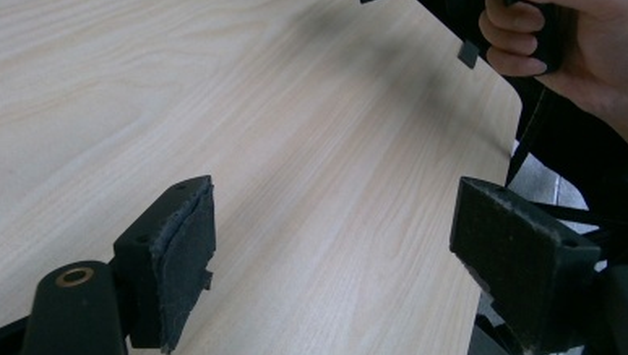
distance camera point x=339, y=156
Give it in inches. Depth: 9 inches.
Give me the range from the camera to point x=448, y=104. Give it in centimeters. 33 centimeters.
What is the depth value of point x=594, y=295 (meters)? It's about 0.07 meters away.
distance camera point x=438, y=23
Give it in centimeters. About 40 centimeters from the camera.
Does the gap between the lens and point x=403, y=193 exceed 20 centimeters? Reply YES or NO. YES.
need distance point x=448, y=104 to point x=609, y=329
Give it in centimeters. They're about 29 centimeters apart.
